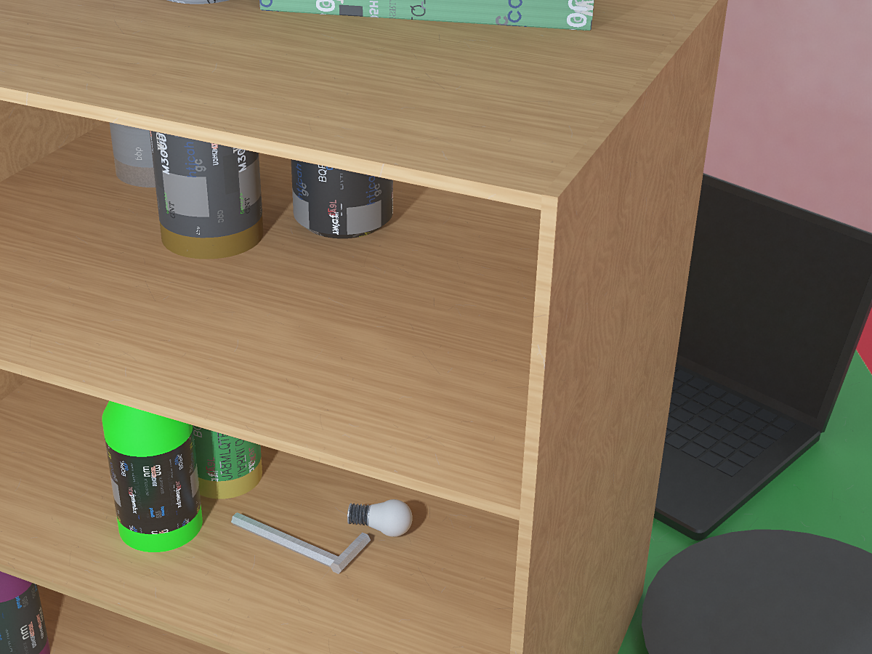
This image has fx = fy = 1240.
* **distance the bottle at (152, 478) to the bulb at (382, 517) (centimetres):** 14.5
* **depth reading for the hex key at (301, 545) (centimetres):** 77.7
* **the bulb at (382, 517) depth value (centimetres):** 78.5
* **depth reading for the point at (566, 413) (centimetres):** 58.8
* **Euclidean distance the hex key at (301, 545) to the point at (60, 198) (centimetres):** 29.0
